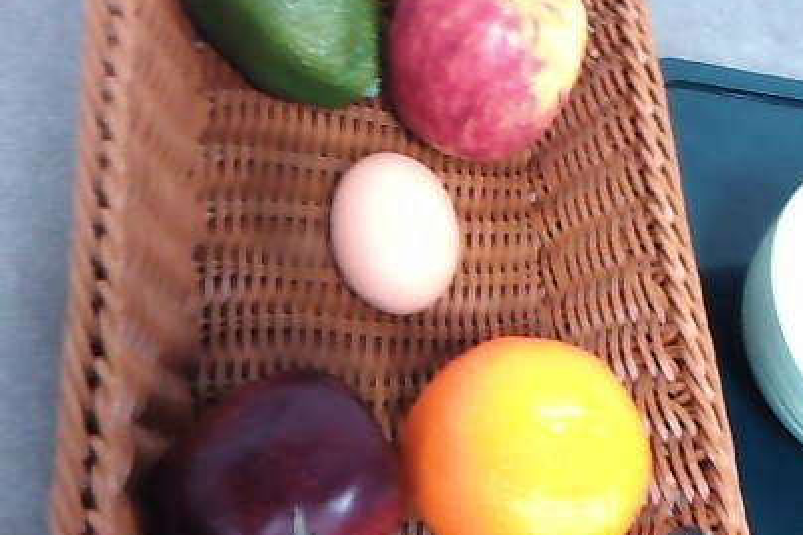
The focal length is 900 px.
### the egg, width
About 4.2 centimetres.

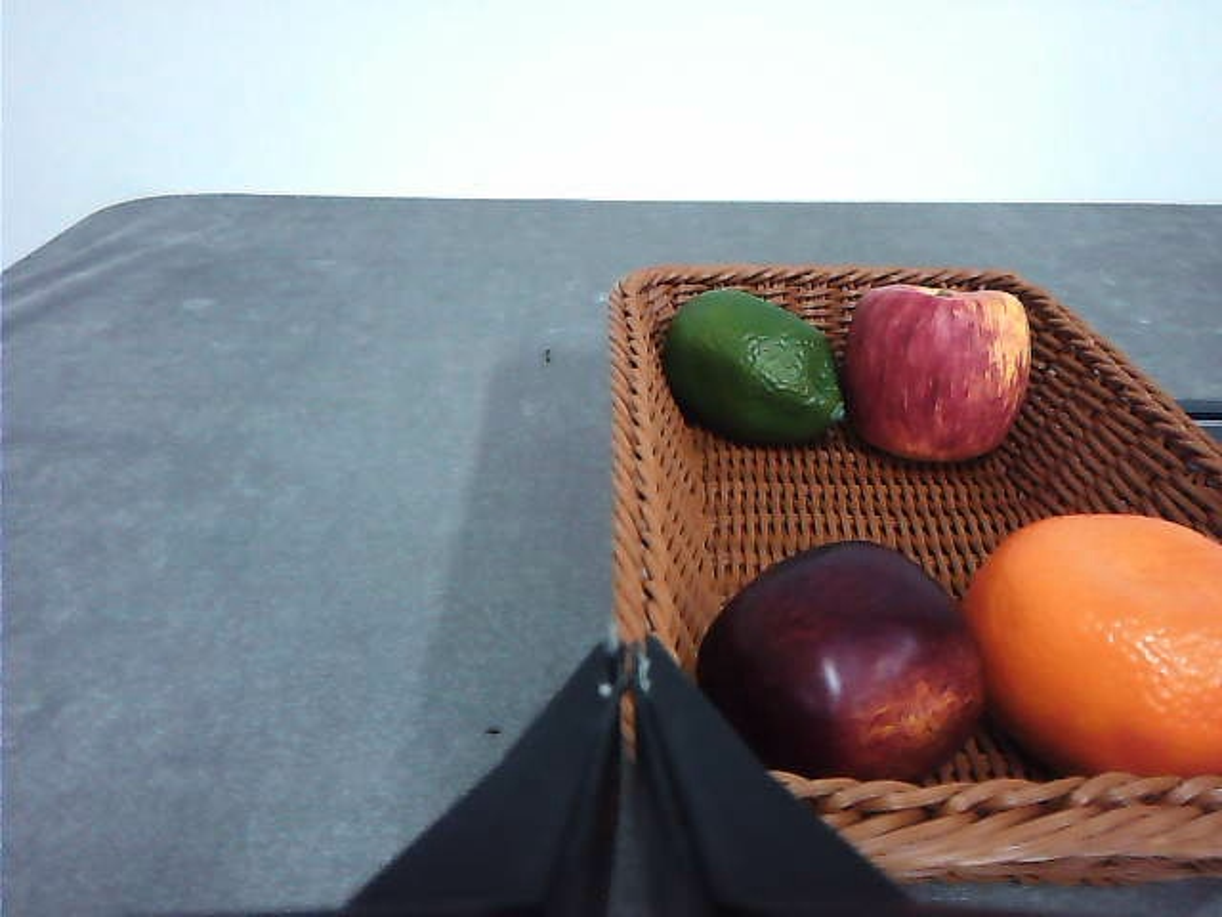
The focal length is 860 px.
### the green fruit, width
About 5.7 centimetres.

